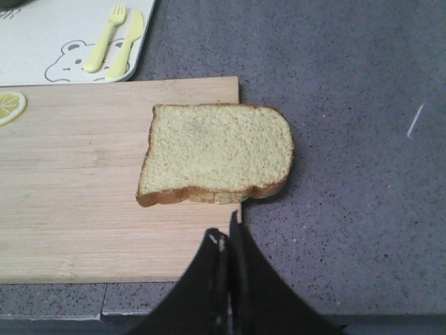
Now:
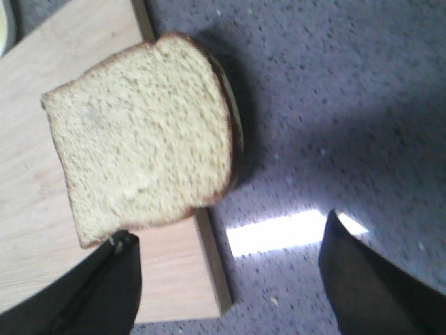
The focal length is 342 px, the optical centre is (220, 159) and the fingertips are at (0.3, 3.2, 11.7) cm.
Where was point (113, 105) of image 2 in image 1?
[214, 123]
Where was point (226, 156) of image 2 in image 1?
[286, 167]
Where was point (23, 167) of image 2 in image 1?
[86, 143]
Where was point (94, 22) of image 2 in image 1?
[207, 92]
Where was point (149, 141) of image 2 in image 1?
[234, 146]
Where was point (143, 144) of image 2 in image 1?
[228, 147]
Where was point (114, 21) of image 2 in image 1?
[222, 96]
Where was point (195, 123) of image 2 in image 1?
[271, 147]
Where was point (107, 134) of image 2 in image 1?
[202, 135]
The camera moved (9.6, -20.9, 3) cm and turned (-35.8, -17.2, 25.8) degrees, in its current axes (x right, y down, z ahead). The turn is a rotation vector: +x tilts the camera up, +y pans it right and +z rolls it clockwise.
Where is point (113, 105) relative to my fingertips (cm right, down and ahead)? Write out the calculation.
Same point in image 1: (214, 123)
Lens distortion: small
Corrected for the turn = (214, 123) rotated by (35.8, 17.2, -25.8) degrees = (252, -165)
Disparity in y = -165 - 105 = -270 px
Pixels from centre = -165 - 159 = -324 px
Depth = (focal length * move down - pixels from centre * move ahead) / disparity = (342 * (-20.9) - (-324) * 3) / (-270) = (-7147.8 - (-972)) / (-270) = -6175.8 / (-270) = 22.9 cm
Right of the camera = (x - centre x) * depth / focal length = (113 - 220) * 22.9 / 342 = -7.2 cm
Down from the camera = (y - centre y) * depth / focal length = (105 - 159) * 22.9 / 342 = -3.6 cm
From the fingertips = (right, down, depth) - fingertips = (-7.2, -3.6, 22.9) - (0.3, 3.2, 11.7) = (-7.5, -6.8, 11.2) cm
Between the fingers? no
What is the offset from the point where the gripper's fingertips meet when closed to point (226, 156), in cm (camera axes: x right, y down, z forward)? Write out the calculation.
Same point in image 1: (286, 167)
Lens distortion: small
Corrected for the turn = (286, 167) rotated by (35.8, 17.2, -25.8) degrees = (371, -162)
Disparity in y = -162 - 156 = -318 px
Pixels from centre = -162 - 159 = -321 px
Depth = (focal length * move down - pixels from centre * move ahead) / disparity = (342 * (-20.9) - (-321) * 3) / (-318) = (-7147.8 - (-963)) / (-318) = -6184.8 / (-318) = 19.4 cm
Right of the camera = (x - centre x) * depth / focal length = (226 - 220) * 19.4 / 342 = 0.3 cm
Down from the camera = (y - centre y) * depth / focal length = (156 - 159) * 19.4 / 342 = -0.2 cm
From the fingertips = (right, down, depth) - fingertips = (0.3, -0.2, 19.4) - (0.3, 3.2, 11.7) = (0.0, -3.4, 7.7) cm
Between the fingers? no
